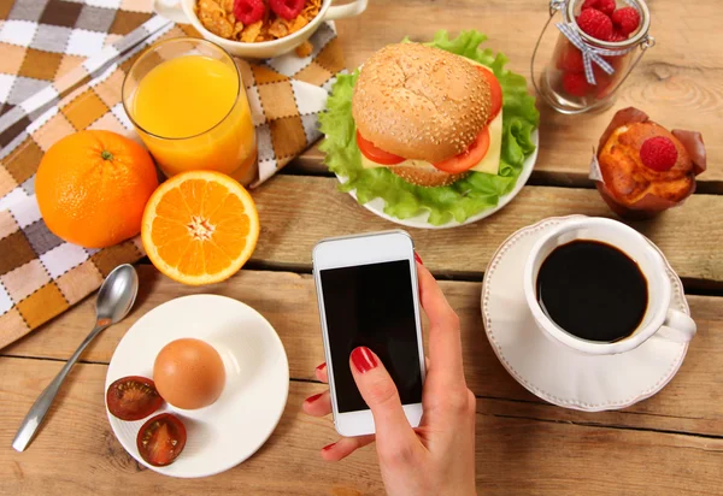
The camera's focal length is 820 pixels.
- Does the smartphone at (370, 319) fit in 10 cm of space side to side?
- yes
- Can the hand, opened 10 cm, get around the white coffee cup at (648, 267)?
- yes
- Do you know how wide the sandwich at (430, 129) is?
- Around 12.7 cm, I'd say.
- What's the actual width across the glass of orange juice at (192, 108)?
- It's about 8.2 cm across.
